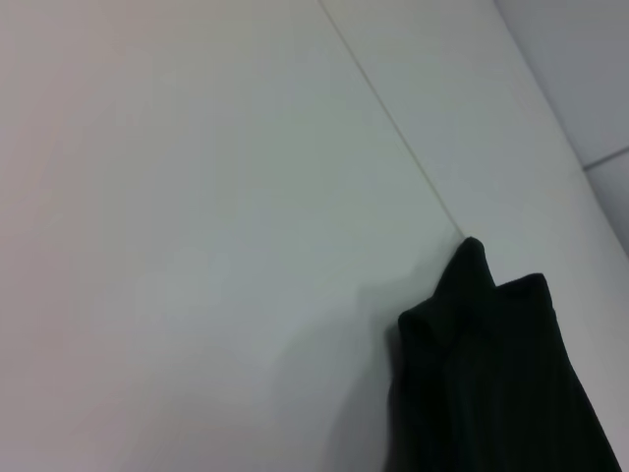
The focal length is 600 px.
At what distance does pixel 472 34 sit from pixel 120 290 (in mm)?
585

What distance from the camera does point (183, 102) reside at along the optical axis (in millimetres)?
207

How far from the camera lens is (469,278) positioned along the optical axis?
34.5 centimetres

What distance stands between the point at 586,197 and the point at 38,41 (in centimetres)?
80.0

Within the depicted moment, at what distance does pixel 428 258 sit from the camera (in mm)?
323

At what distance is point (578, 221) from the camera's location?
0.71 metres

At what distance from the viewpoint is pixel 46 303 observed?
0.14 metres

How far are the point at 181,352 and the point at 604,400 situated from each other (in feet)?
1.42

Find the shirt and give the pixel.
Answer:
(483, 343)

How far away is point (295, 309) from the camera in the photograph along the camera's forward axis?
0.21 metres

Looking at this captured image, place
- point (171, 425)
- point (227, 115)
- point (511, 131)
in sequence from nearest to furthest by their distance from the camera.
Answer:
point (171, 425), point (227, 115), point (511, 131)

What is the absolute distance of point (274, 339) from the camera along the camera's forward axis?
196 millimetres

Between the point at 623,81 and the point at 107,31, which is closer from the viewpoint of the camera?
the point at 107,31

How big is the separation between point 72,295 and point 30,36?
74 millimetres

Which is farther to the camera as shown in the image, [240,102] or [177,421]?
[240,102]

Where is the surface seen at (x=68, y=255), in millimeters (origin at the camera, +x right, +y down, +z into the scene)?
(-58, 4, 147)

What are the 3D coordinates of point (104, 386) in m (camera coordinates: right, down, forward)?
(-0.048, 0.035, 0.142)

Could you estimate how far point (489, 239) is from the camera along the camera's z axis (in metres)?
0.42
